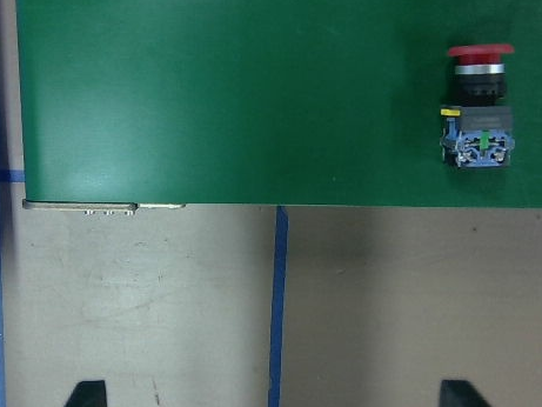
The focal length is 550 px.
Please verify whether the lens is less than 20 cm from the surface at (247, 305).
No

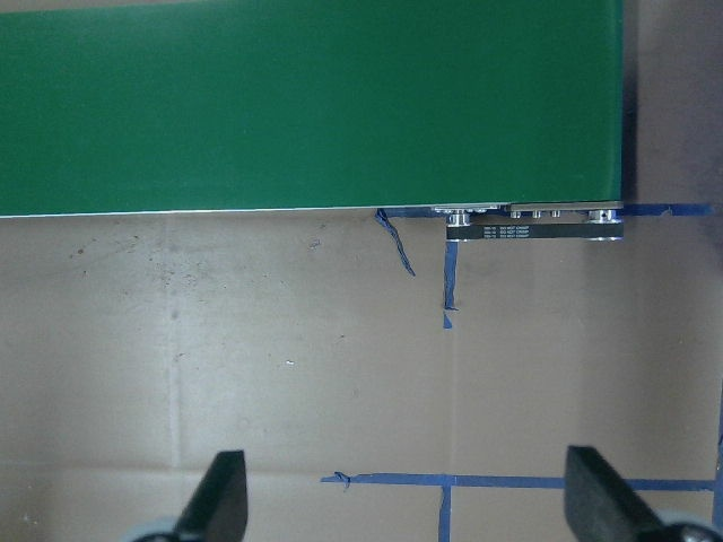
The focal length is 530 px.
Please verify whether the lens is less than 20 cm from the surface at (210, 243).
No

